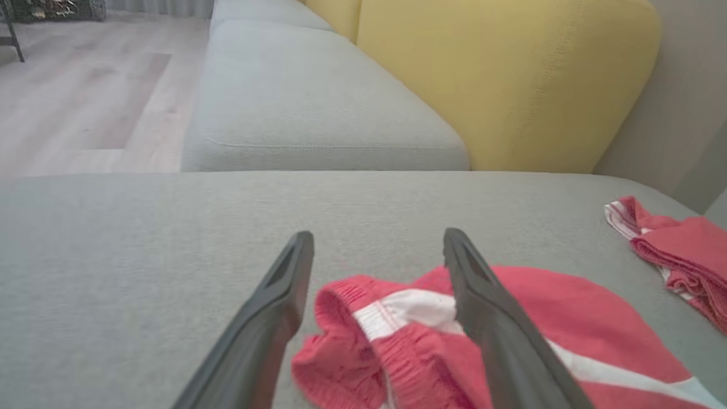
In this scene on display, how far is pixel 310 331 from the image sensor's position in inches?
9.20

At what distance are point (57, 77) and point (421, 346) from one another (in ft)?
6.709

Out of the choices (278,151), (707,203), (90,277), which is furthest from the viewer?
(707,203)

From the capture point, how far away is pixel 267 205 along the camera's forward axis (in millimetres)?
357

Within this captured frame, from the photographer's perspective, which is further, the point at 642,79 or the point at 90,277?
the point at 642,79

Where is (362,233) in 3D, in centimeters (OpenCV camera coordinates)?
(-0.1, 2.9, 33.3)

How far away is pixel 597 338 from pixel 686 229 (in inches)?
11.83

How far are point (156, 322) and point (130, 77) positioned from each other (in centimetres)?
183.2

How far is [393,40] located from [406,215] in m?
0.979

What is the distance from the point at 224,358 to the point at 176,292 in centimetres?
22.0

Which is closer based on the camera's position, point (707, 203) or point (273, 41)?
point (707, 203)

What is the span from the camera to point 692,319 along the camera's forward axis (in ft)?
0.997

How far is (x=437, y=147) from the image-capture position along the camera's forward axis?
2.217ft

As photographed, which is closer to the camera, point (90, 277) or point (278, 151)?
point (90, 277)

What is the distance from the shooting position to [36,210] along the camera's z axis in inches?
12.25

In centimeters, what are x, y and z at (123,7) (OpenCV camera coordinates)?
(-208.9, -171.8, 288.0)

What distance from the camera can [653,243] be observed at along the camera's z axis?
0.355 meters

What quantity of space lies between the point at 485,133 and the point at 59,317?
73.6cm

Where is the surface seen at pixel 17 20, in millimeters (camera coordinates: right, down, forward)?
(-2306, -1227, 2142)

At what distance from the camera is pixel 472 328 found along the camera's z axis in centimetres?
8.1

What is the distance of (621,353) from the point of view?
8.39 inches

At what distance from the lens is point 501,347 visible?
0.065m

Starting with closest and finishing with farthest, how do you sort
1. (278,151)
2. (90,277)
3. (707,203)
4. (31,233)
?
1. (90,277)
2. (31,233)
3. (278,151)
4. (707,203)
